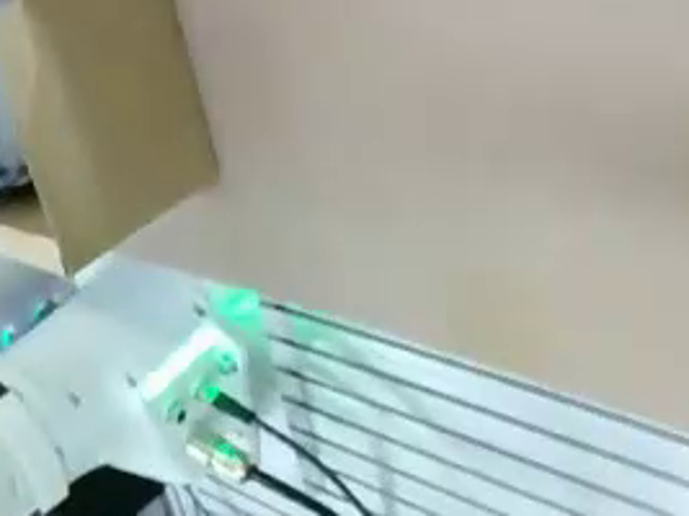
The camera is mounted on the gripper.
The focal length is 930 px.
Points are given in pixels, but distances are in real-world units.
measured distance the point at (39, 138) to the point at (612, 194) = 7.7 inches.
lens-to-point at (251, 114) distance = 14.6 inches.
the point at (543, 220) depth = 12.1 inches.
